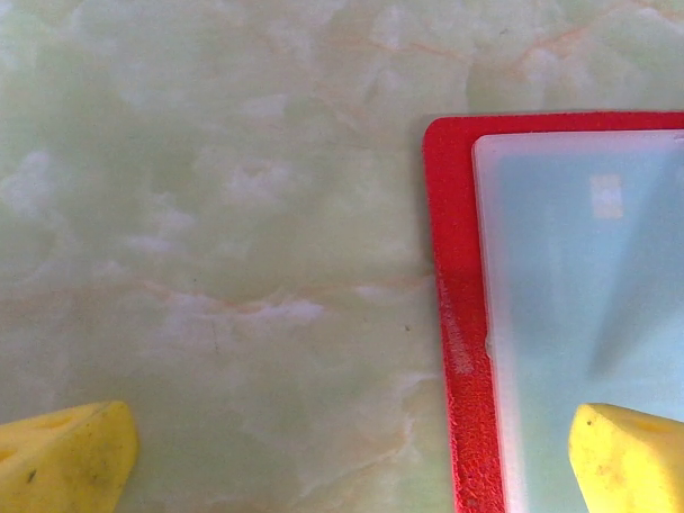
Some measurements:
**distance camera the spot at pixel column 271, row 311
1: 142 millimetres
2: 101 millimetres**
2

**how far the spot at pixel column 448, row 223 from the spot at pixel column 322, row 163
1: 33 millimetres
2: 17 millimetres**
1

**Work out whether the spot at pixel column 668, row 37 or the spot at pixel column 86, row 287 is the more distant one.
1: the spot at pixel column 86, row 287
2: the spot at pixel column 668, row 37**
2

